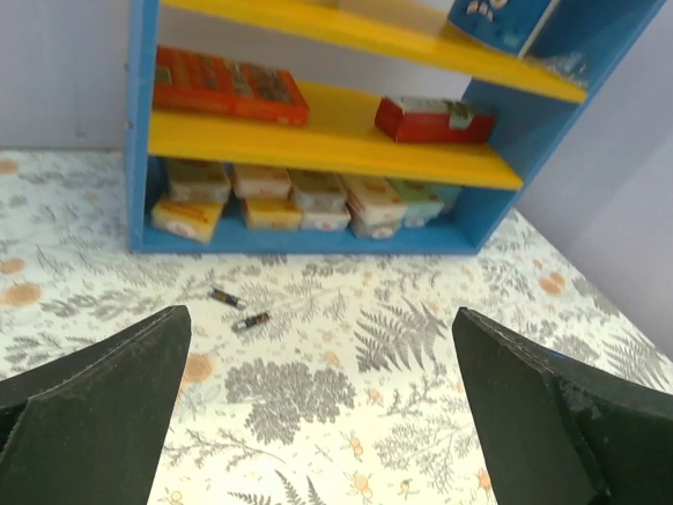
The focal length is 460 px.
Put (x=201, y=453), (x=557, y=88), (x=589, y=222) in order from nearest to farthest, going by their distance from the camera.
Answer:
(x=201, y=453) < (x=557, y=88) < (x=589, y=222)

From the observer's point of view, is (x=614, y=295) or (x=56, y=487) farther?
(x=614, y=295)

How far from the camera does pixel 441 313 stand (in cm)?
59.4

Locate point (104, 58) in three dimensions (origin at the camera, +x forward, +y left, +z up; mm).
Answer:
(547, 283, 237)

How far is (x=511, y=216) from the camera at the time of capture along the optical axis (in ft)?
2.844

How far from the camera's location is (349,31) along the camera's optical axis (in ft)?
1.331

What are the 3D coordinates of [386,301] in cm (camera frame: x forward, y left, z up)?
(57.9, -6.4, -6.2)

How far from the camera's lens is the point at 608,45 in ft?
1.734

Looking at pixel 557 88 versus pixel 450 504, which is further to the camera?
pixel 557 88

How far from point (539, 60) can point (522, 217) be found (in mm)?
379

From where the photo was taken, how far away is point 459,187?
726mm

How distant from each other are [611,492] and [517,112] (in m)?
0.652

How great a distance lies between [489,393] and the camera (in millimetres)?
116

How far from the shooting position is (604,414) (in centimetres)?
6.9

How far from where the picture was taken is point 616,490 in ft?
0.219

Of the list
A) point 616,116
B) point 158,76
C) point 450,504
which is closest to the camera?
point 450,504

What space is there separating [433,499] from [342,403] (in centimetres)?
11.8

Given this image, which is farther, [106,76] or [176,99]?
[106,76]

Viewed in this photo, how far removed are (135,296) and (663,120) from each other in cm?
80.9

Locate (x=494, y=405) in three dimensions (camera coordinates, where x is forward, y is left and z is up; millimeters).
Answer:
(113, -39, -38)

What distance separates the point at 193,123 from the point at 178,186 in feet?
0.260

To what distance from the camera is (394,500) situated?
39.2 centimetres

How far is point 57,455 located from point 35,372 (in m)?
0.021
